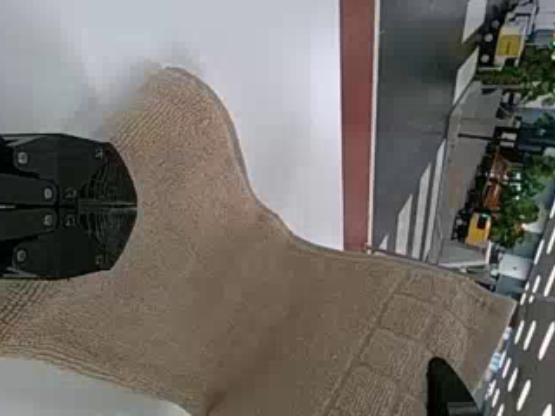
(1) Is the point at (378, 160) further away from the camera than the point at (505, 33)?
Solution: no
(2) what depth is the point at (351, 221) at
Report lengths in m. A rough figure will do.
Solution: 3.2 m
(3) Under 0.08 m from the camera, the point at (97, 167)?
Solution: no
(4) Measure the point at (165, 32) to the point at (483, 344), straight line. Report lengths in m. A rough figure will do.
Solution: 0.3 m
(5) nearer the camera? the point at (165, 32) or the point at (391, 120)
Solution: the point at (165, 32)
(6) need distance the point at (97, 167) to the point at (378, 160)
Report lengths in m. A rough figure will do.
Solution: 3.5 m
